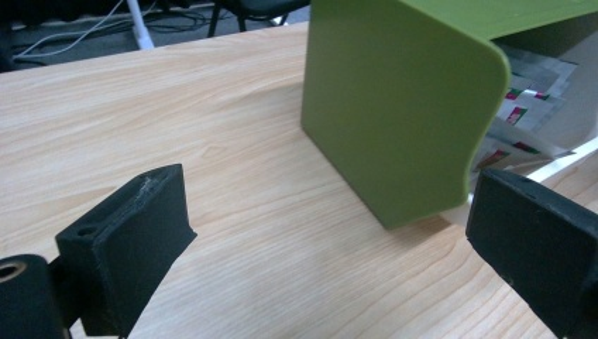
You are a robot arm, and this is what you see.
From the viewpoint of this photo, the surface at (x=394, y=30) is 14.8 centimeters away.
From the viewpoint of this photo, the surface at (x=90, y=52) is 145.6 centimeters away.
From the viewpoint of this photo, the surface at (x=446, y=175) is 14.9 centimeters away.
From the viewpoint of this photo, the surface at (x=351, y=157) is 21.3 centimeters away.
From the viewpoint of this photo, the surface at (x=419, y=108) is 15.0 centimeters away.
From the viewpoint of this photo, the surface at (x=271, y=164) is 23.8 centimeters away.
